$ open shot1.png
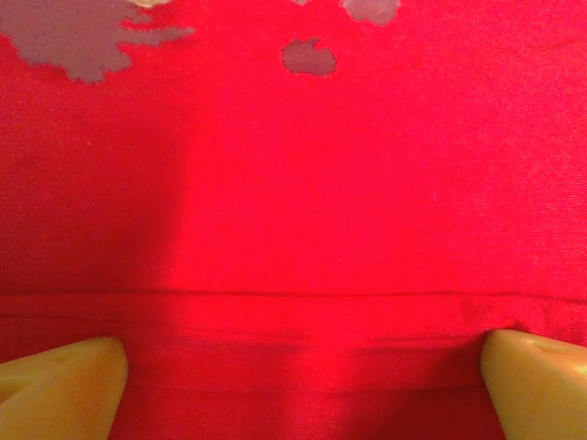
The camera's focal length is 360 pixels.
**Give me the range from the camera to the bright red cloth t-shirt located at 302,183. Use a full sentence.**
In camera coordinates, the bright red cloth t-shirt located at 302,183 has a depth of 9.8 centimetres.

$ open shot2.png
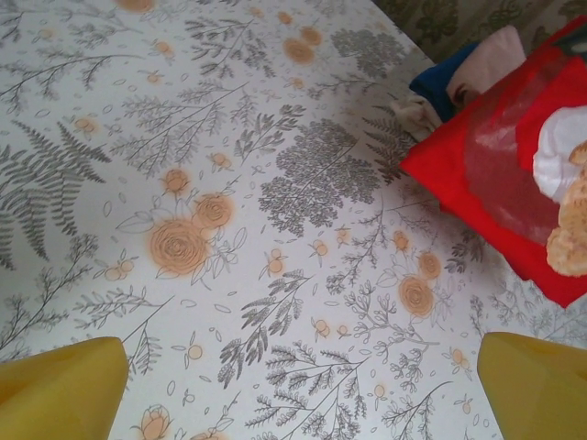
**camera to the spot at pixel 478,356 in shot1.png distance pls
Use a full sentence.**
The spot at pixel 478,356 in shot1.png is at a depth of 9.2 centimetres.

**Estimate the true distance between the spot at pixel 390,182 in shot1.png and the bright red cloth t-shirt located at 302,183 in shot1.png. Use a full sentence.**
The 3D distance between the spot at pixel 390,182 in shot1.png and the bright red cloth t-shirt located at 302,183 in shot1.png comes to 2.4 centimetres.

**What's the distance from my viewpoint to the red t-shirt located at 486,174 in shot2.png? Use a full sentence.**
The scene depth at the red t-shirt located at 486,174 in shot2.png is 27.8 centimetres.

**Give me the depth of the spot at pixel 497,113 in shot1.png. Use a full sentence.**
The spot at pixel 497,113 in shot1.png is at a depth of 10.1 centimetres.

